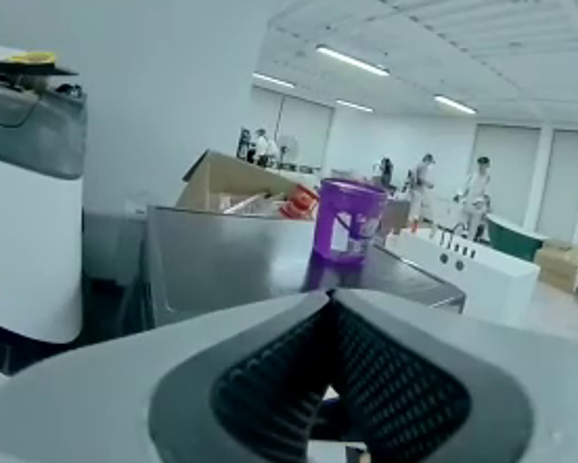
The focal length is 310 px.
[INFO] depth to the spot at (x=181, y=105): 151 centimetres.
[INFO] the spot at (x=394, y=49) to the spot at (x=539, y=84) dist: 204 centimetres.
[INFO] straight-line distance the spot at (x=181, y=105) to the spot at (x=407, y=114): 446 centimetres.
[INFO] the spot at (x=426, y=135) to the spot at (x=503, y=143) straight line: 136 centimetres.
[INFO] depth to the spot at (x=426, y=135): 476 centimetres.
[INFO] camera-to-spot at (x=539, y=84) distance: 300 centimetres.
